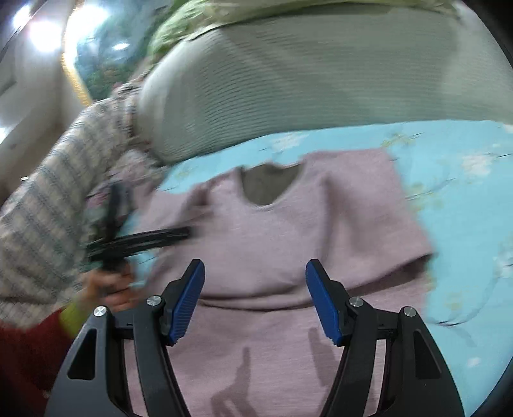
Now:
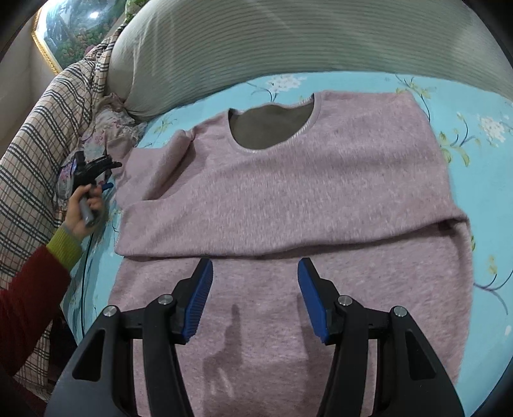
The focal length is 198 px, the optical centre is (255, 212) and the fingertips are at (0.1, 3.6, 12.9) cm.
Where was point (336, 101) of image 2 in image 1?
[325, 160]
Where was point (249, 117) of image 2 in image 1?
[255, 175]
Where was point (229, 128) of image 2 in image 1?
[239, 183]
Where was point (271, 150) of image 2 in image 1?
[272, 204]
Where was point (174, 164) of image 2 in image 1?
[193, 211]
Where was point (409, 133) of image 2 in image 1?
[386, 186]
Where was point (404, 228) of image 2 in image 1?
[384, 271]
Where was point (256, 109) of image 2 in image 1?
[261, 168]
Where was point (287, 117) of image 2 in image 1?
[284, 176]
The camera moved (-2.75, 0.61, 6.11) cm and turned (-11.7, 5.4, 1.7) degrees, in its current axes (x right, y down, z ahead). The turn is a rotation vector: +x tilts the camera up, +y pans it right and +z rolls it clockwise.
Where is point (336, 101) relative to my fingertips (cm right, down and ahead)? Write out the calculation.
Match in image 1: (325, 160)
Lens distortion: too large to triangulate
Estimated depth ≈ 24.3 cm
Right of the camera ≈ 12.1 cm
Down from the camera ≈ -16.6 cm
Offset = (right, down, depth) − fingertips = (12.1, -16.6, 24.3) − (0.1, 3.6, 12.9) = (12.0, -20.2, 11.4) cm
Between the fingers? no
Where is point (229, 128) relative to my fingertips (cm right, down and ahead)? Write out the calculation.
Match in image 1: (239, 183)
Lens distortion: too large to triangulate
Estimated depth ≈ 30.5 cm
Right of the camera ≈ -4.3 cm
Down from the camera ≈ -13.9 cm
Offset = (right, down, depth) − fingertips = (-4.3, -13.9, 30.5) − (0.1, 3.6, 12.9) = (-4.4, -17.5, 17.6) cm
Between the fingers? no
